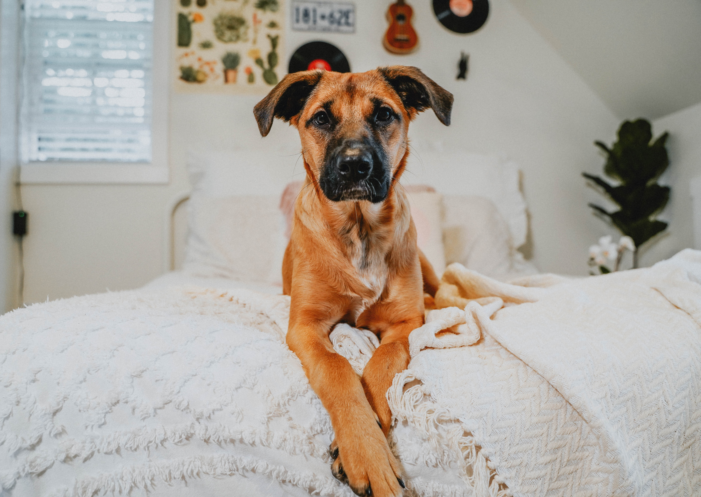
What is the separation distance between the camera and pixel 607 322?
858 millimetres

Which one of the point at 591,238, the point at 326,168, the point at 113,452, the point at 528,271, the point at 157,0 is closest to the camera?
the point at 113,452

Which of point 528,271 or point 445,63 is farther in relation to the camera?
point 445,63

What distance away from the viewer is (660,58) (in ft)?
8.29

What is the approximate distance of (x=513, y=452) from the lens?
65 cm

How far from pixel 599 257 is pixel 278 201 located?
6.88ft

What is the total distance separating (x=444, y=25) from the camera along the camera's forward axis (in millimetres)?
2914

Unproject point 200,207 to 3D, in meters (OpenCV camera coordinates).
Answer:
(-0.89, -0.24, 2.27)

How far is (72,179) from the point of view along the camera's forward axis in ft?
9.00

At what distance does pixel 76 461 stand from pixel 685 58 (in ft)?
11.6

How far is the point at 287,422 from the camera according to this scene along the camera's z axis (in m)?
0.71

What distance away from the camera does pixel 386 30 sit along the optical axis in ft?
9.39

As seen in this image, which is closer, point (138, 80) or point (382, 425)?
point (382, 425)

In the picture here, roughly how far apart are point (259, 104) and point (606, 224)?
3.21 m

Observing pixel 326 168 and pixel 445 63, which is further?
pixel 445 63

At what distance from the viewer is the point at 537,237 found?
3148mm

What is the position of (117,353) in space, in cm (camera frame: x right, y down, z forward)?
(-44, 20, 73)

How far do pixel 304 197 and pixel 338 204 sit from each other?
0.18m

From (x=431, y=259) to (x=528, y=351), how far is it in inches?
46.1

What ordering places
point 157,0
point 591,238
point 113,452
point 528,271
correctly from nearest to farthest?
point 113,452 < point 528,271 < point 157,0 < point 591,238

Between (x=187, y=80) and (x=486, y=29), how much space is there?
2321mm

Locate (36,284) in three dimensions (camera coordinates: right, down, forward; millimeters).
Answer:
(-2270, 261, 2752)

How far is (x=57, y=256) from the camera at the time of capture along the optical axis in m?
2.77
